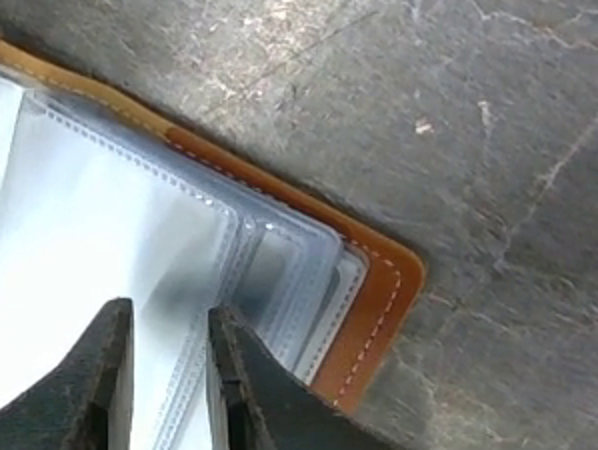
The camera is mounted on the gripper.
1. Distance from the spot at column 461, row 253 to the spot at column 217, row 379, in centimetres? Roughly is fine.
6 centimeters
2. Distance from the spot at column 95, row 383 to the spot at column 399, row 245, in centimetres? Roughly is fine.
7 centimeters
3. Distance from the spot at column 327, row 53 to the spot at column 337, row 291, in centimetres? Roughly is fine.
5 centimeters
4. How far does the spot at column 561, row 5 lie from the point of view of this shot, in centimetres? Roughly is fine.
13 centimeters
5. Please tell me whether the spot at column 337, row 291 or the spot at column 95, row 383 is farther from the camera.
the spot at column 337, row 291
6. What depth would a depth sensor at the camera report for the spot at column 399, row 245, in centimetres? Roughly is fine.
15 centimeters
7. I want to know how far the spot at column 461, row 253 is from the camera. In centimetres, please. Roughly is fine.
15 centimeters
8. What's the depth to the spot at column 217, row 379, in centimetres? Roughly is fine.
11 centimeters
